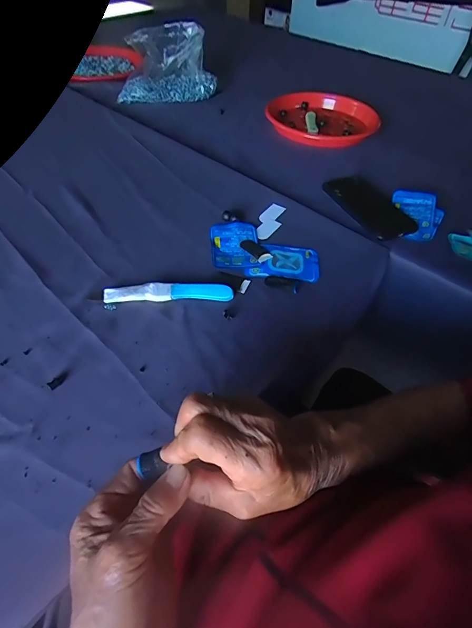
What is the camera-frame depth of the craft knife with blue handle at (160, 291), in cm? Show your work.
Edge pixels: (102, 294), (233, 291)
True span across the line of sight ≈ 15.5 cm
Span in pixels = √((233 − 102)² + (294 − 291)²) = 131 px
Focal length ≈ 380 px
Depth = focal length × true span / span in pixels = 380 × 15.5 / 131 = 45.0 cm
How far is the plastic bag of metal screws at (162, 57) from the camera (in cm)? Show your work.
Edge pixels: (122, 87), (216, 87)
True span across the line of sight ≈ 21.5 cm
Span in pixels = 216 − 122 = 94 px
Depth = focal length × true span / span in pixels = 380 × 21.5 / 94 = 86.9 cm
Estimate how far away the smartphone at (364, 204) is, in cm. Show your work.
Edge pixels: (336, 178), (402, 236)
True span across the line of sight ≈ 13.9 cm
Span in pixels = √((402 − 336)² + (236 − 178)²) = 88 px
Depth = focal length × true span / span in pixels = 380 × 13.9 / 88 = 60.0 cm
